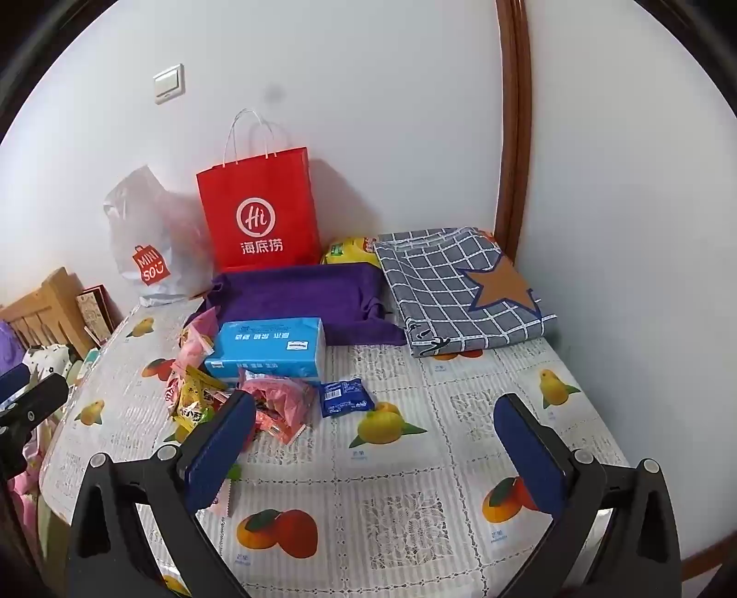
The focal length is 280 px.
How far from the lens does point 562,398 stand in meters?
0.313

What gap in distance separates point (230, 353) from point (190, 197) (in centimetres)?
48.0

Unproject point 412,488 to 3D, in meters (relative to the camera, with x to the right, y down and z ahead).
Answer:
(0.038, 0.175, 0.244)

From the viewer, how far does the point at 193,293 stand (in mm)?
561

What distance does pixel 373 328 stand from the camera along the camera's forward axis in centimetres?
41.6

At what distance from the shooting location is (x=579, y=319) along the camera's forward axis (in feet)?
1.488

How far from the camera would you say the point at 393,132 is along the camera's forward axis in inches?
20.89

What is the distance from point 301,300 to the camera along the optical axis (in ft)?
1.733

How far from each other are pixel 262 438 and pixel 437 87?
0.721 m

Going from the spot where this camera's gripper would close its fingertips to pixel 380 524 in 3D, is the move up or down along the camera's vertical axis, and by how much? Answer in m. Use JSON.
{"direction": "down", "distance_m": 0.163}

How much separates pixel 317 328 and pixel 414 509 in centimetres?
25.2

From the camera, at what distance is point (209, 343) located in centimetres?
32.0

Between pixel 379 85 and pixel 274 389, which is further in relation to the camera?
pixel 379 85

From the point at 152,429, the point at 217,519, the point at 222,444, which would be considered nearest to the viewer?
the point at 222,444

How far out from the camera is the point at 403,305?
428mm

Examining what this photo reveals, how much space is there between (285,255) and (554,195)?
1.910 feet

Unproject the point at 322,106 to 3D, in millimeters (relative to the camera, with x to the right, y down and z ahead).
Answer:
(-109, -438, 479)

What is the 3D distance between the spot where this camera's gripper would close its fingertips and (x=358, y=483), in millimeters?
181

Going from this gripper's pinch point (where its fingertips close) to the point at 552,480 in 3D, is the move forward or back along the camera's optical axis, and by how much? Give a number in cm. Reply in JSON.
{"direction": "back", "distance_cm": 7.1}

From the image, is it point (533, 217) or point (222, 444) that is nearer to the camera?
point (222, 444)

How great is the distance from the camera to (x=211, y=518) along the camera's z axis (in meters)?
0.201

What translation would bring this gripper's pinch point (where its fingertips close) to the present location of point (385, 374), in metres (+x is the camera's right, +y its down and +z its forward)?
(0.014, 0.046, 0.248)

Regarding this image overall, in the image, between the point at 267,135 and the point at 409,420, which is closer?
the point at 409,420

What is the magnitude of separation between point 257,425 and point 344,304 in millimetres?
268

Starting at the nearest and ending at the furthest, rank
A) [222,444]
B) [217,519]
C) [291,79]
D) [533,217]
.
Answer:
[222,444] < [217,519] < [291,79] < [533,217]

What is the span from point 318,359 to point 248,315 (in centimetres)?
22.9

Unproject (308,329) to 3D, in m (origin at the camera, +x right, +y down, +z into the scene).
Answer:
(-0.086, 0.022, 0.367)
